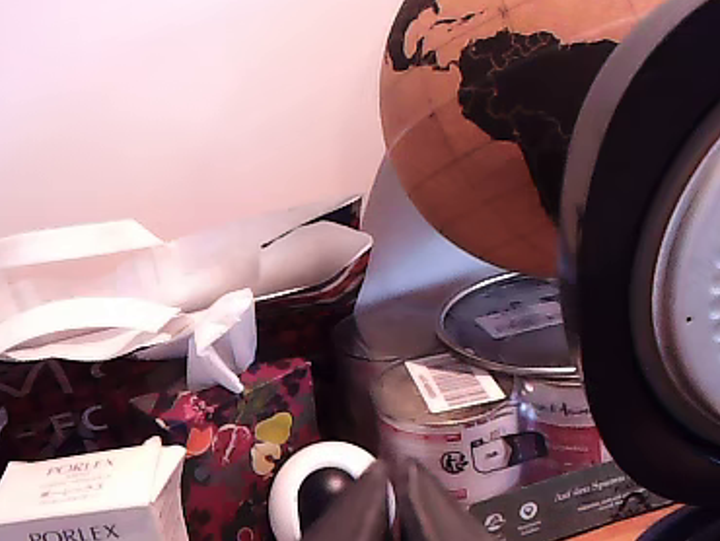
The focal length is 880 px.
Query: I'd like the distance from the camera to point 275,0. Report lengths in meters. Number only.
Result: 0.593
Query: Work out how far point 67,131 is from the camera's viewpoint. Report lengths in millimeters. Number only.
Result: 598
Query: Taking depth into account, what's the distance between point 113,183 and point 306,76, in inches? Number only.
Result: 6.1
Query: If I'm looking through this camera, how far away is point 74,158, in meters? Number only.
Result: 0.605
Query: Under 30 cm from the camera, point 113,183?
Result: no
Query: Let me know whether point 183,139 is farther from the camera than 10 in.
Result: yes
